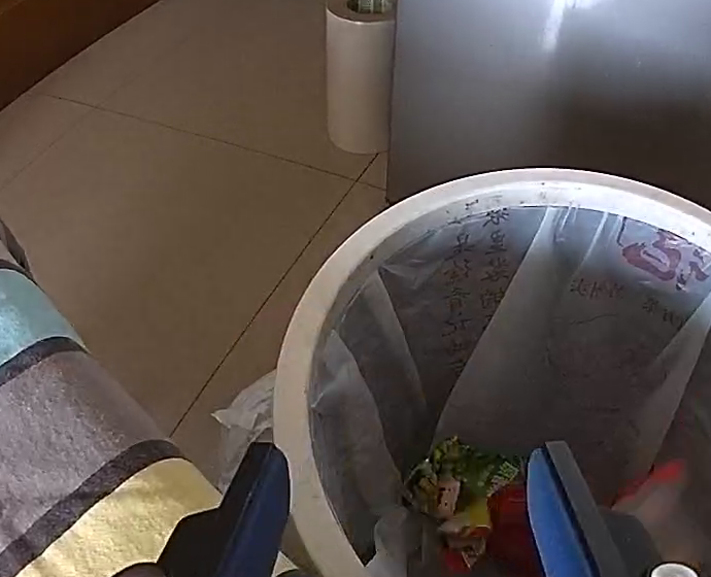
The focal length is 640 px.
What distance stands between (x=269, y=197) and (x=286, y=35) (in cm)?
57.1

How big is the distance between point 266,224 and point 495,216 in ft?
2.27

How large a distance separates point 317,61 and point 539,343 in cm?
108.7

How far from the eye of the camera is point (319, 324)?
9.23 inches

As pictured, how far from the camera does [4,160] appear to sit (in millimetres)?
1081

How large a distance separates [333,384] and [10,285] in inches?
5.05

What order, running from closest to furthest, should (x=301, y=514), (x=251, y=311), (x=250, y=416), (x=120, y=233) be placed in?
(x=301, y=514)
(x=250, y=416)
(x=251, y=311)
(x=120, y=233)

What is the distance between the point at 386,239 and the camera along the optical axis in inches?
10.46

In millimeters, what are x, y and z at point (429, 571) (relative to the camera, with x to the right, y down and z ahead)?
(39, 161, 333)

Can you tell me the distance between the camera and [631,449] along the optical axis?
1.160 feet

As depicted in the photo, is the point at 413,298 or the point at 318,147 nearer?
the point at 413,298

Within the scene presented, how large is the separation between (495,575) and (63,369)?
0.27 metres

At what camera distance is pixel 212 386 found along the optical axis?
0.76m

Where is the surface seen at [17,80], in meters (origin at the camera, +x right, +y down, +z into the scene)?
(-0.752, -0.451, 1.197)

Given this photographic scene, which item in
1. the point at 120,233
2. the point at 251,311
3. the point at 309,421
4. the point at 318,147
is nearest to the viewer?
the point at 309,421

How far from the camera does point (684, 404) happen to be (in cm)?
31.3

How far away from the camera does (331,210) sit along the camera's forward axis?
96.5 cm

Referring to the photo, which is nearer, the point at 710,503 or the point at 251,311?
the point at 710,503

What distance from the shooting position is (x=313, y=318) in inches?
9.30

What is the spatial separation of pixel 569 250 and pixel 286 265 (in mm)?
623

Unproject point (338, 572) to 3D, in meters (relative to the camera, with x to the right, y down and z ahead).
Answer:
(-0.006, 0.084, 0.174)

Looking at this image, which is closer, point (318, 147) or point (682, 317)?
point (682, 317)

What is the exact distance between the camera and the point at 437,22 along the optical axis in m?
0.67
